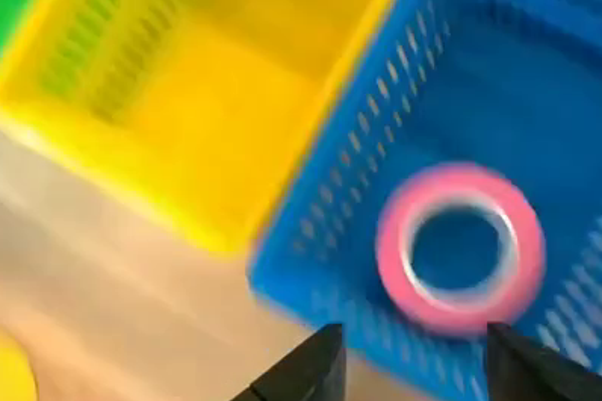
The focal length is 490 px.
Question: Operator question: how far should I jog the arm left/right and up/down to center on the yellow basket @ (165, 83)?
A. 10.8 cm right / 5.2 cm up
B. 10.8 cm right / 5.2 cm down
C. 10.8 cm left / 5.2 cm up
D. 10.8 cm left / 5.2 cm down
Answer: C

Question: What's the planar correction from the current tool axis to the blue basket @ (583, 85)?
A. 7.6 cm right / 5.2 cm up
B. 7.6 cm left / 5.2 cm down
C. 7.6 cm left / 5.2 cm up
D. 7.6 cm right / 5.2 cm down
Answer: A

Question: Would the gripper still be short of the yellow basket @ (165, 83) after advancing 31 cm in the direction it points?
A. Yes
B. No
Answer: B

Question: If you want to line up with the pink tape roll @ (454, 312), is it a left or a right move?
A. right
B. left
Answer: A

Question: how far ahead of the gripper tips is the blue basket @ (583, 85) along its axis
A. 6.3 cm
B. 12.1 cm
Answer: B

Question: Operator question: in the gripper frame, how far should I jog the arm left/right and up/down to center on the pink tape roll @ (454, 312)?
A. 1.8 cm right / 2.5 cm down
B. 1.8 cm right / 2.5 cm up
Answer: A

